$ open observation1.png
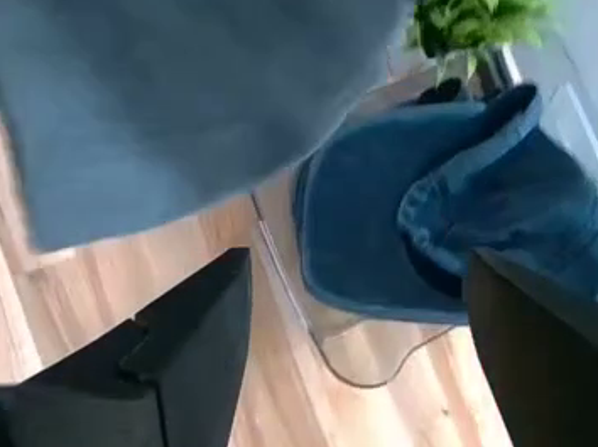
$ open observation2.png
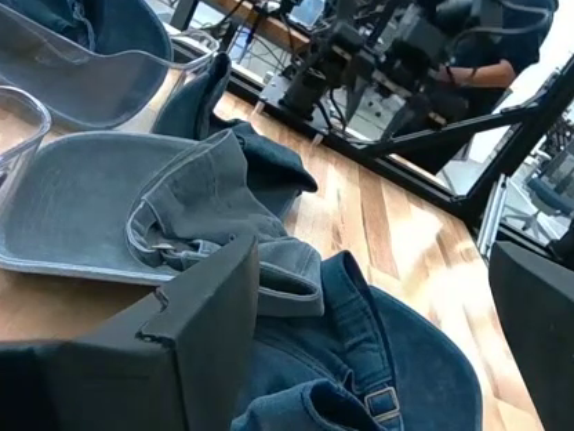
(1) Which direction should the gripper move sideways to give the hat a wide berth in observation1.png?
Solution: left
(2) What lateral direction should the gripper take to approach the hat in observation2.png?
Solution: left
